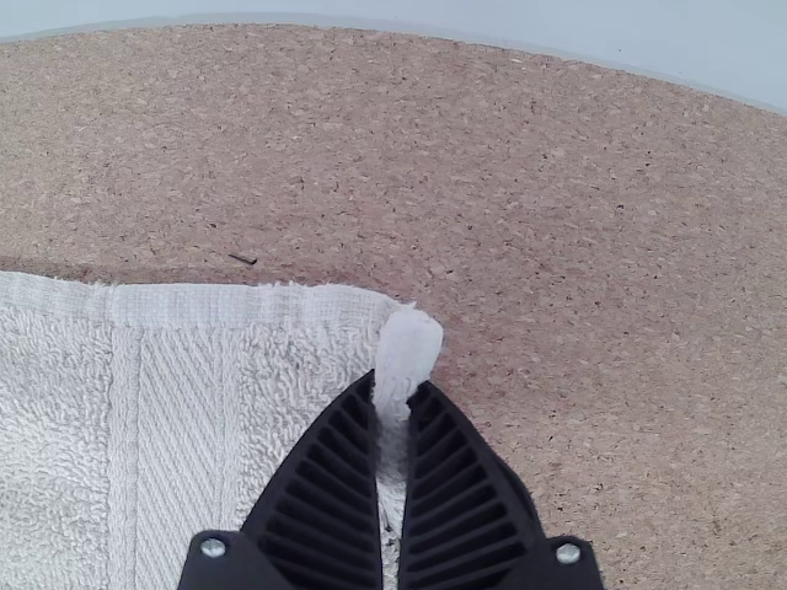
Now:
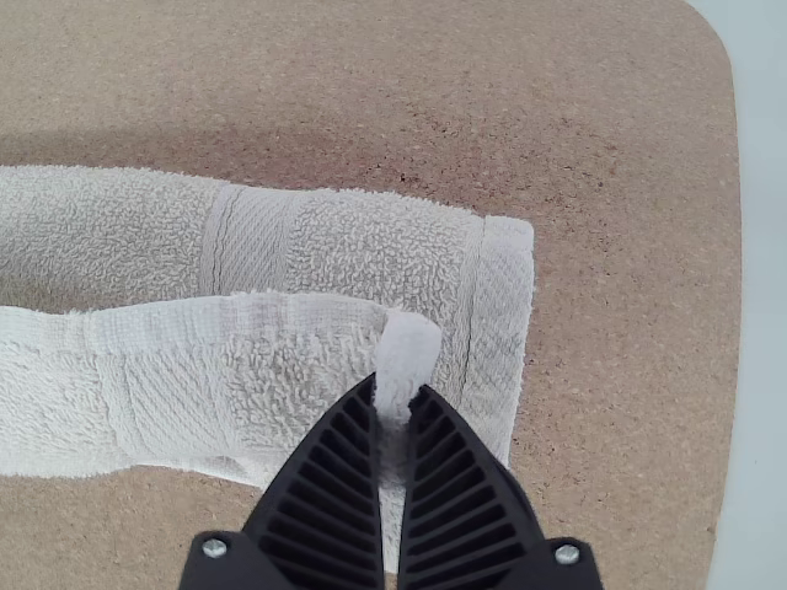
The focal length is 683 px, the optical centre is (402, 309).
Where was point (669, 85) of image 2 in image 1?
out of view
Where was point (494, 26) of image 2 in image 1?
[606, 332]
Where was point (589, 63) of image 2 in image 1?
[764, 383]
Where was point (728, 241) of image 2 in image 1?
out of view
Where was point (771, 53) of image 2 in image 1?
out of view
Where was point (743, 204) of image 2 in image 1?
out of view
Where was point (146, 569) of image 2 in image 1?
out of view
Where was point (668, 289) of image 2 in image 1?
out of view
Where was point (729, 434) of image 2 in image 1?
out of view
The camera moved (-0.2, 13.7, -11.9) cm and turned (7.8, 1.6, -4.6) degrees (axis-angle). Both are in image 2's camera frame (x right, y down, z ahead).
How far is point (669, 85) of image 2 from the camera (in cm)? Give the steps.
Same point in image 1: out of view, so can't triangulate
Depth by eye ≈ 24.4 cm
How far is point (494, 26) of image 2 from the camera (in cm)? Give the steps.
Same point in image 1: (606, 332)
Lens distortion: too large to triangulate
Depth by eye ≈ 24.5 cm
